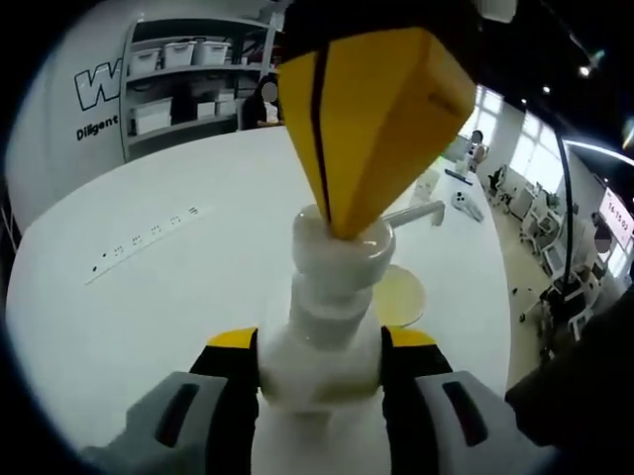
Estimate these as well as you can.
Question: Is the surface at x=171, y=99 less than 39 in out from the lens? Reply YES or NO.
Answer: NO

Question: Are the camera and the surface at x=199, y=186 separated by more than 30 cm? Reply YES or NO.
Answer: YES

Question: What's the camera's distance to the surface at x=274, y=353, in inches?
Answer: around 3.3 in

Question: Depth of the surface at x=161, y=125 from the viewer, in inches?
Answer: around 52.3 in

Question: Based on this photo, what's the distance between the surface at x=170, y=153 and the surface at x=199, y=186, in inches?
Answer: around 15.9 in

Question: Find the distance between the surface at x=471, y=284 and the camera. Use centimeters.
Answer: around 31.1 cm

